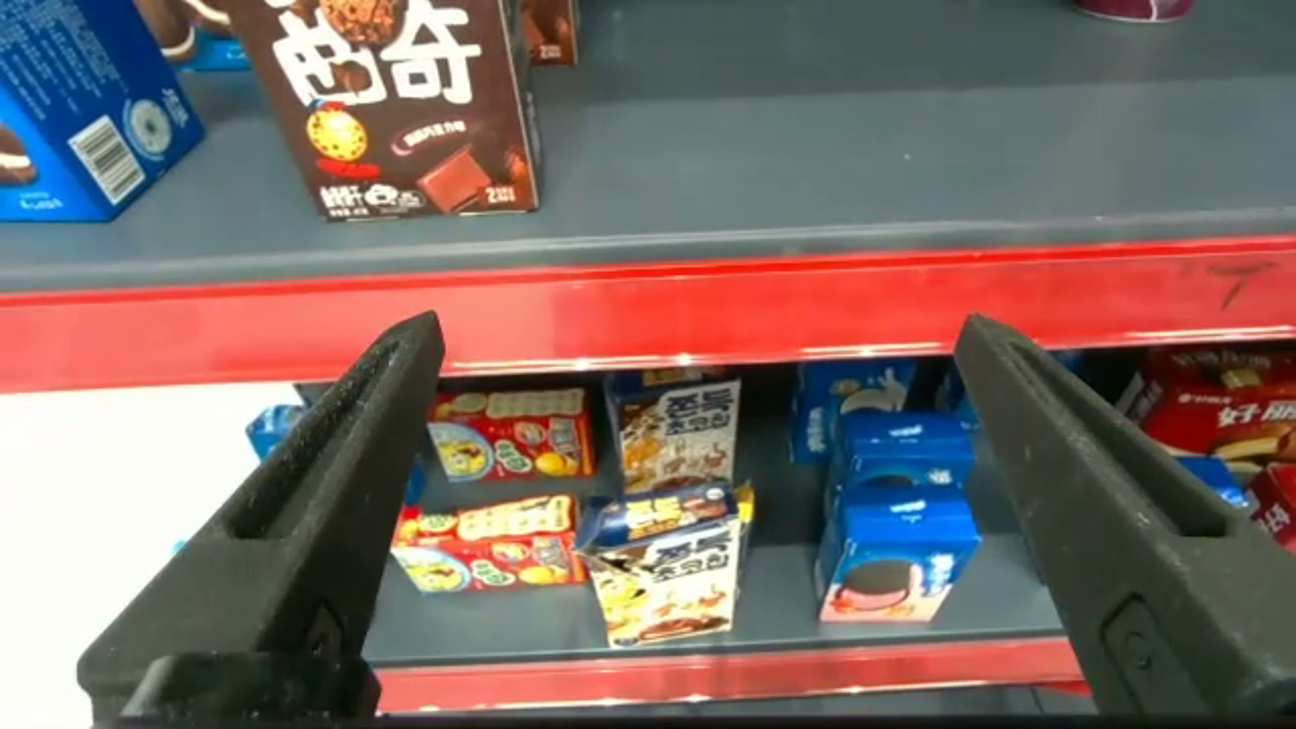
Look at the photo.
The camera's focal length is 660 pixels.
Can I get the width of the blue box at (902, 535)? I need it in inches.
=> About 4.3 inches across.
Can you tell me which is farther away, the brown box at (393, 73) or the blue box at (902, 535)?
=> The blue box is the farther one.
